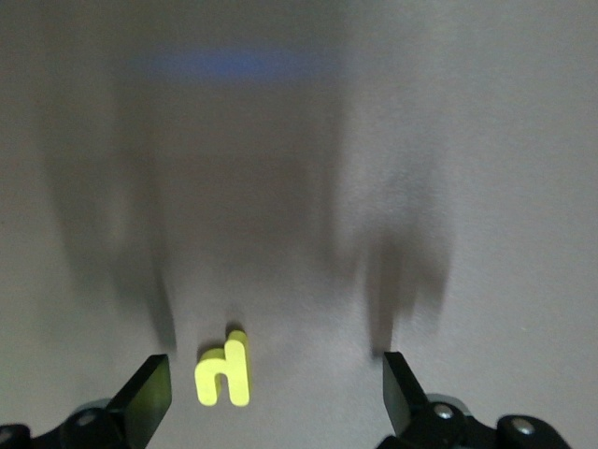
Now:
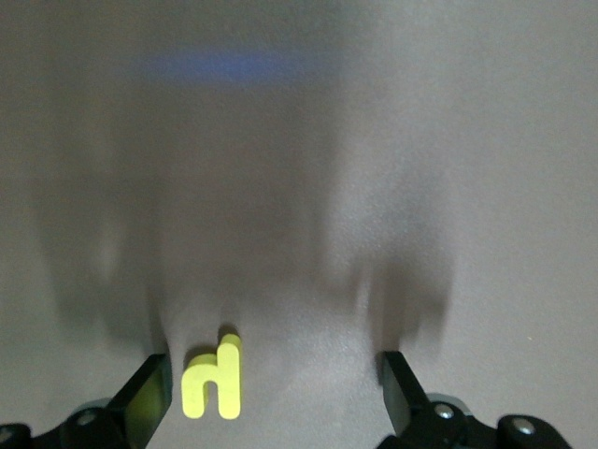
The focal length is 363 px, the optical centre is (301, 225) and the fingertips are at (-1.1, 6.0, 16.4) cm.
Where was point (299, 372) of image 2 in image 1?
[302, 363]
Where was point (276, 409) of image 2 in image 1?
[283, 396]
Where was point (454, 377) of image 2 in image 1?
[449, 366]
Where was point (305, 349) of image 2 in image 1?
[306, 342]
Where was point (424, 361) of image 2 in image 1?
[420, 351]
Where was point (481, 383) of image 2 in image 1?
[476, 372]
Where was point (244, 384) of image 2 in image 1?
[252, 375]
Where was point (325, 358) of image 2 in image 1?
[326, 351]
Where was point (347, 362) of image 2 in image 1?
[346, 354]
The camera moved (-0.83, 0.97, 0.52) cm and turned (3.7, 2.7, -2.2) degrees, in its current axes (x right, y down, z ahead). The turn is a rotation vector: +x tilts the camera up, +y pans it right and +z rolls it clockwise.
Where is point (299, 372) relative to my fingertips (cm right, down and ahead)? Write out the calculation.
Same point in image 1: (302, 363)
Lens distortion: small
Corrected for the turn = (302, 363) rotated by (-3.7, -2.7, 2.2) degrees = (279, 390)
Parallax in x = 279 - 299 = -20 px
Pixels from centre = 279 - 301 = -22 px
Depth = (focal length × move right - pixels from centre × move ahead) / parallax = (363 × (-0.83) - (-22) × 0.52) / (-20) = (-301.29 - (-11.44)) / (-20) = -289.85 / (-20) = 14.5 cm
Right of the camera = (x - centre x) × depth / focal length = (299 - 301) × 14.5 / 363 = -0.1 cm
Down from the camera = (y - centre y) × depth / focal length = (372 - 225) × 14.5 / 363 = 5.9 cm
Offset = (right, down, depth) - fingertips = (-0.1, 5.9, 14.5) - (-1.1, 6.0, 16.4) = (1.0, -0.1, -1.9) cm
Between the fingers? yes
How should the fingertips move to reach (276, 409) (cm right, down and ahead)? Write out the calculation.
Same point in image 1: (283, 396)
Lens distortion: small
Corrected for the turn = (283, 396) rotated by (-3.7, -2.7, 2.2) degrees = (258, 425)
Parallax in x = 258 - 276 = -18 px
Pixels from centre = 258 - 301 = -43 px
Depth = (focal length × move right - pixels from centre × move ahead) / parallax = (363 × (-0.83) - (-43) × 0.52) / (-18) = (-301.29 - (-22.36)) / (-18) = -278.93 / (-18) = 15.5 cm
Right of the camera = (x - centre x) × depth / focal length = (276 - 301) × 15.5 / 363 = -1.1 cm
Down from the camera = (y - centre y) × depth / focal length = (409 - 225) × 15.5 / 363 = 7.9 cm
Offset = (right, down, depth) - fingertips = (-1.1, 7.9, 15.5) - (-1.1, 6.0, 16.4) = (0.0, 1.9, -0.9) cm
Between the fingers? no
